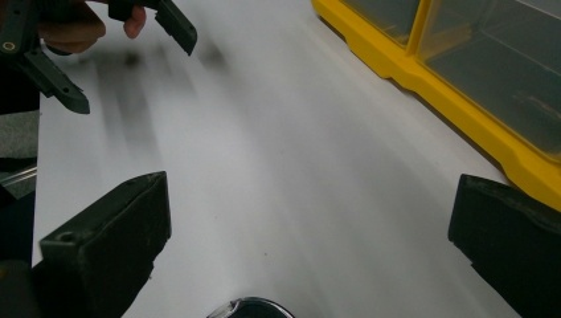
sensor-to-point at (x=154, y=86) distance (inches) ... 10.5
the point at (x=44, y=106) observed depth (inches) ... 10.5
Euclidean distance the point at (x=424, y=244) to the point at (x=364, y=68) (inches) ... 6.2
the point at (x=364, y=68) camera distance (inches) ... 10.0
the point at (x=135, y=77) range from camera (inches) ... 11.0
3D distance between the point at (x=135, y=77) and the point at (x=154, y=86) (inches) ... 1.1
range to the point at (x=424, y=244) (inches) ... 6.3
